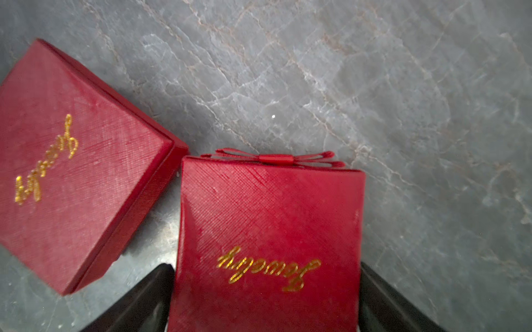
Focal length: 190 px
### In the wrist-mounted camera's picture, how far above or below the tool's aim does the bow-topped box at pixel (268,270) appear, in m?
up by 0.015

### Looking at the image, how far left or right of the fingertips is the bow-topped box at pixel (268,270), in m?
right by 0.003

